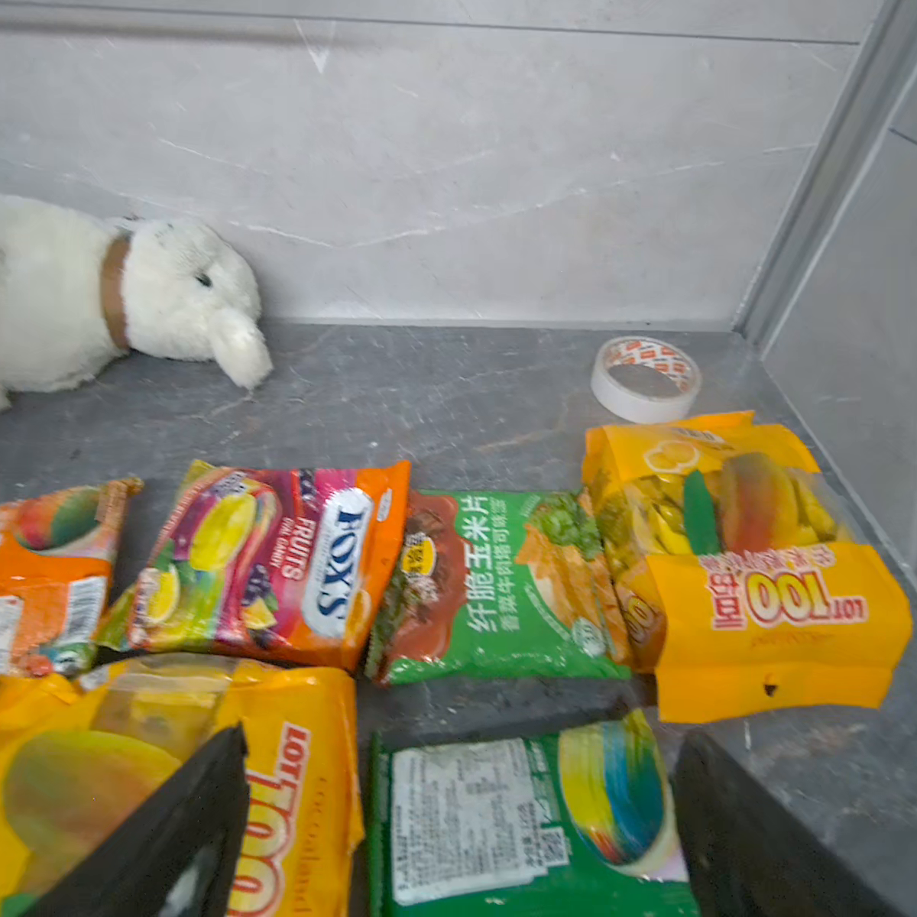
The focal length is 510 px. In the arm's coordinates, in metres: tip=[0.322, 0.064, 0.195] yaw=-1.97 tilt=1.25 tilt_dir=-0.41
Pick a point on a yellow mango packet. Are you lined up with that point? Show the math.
Yellow mango packet: at (766, 616)
Where the gripper would land if it went straight down: (438, 890)
Gap right in the image ≈ 0.160 m
Gap up in the image ≈ 0.097 m
Image right, in the arm's axes = (cos(yaw), sin(yaw)) = (cos(-1.97), sin(-1.97)) = (-0.389, -0.921)
Image up, in the arm's axes = (-sin(yaw), cos(yaw)) = (0.921, -0.389)
Move = gap right · image right + gap up · image up = 0.160 · (-0.389, -0.921) + 0.097 · (0.921, -0.389) = (0.027, -0.185) m
New position = tip + move = (0.322, 0.064) + (0.027, -0.185) = (0.349, -0.121) m
Length of the move = √(0.027² + (-0.185)²) = 0.187 m
Lined up (within 0.02 m)? 0.187 ≥ 0.02, so no
